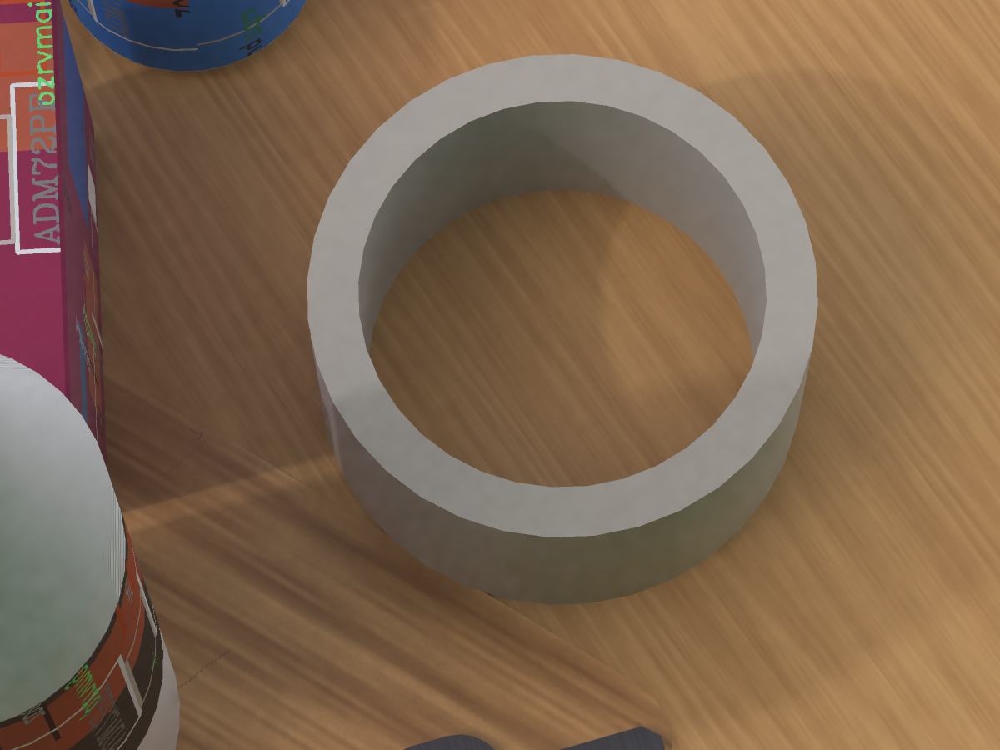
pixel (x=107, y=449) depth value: 83.8 centimeters
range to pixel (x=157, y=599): 82.9 centimeters
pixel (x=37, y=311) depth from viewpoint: 76.9 centimeters
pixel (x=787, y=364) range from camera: 79.2 centimeters
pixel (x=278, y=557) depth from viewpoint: 83.1 centimeters
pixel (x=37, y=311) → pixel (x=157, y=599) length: 8.3 centimeters
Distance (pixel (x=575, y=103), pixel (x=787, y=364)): 6.5 centimeters
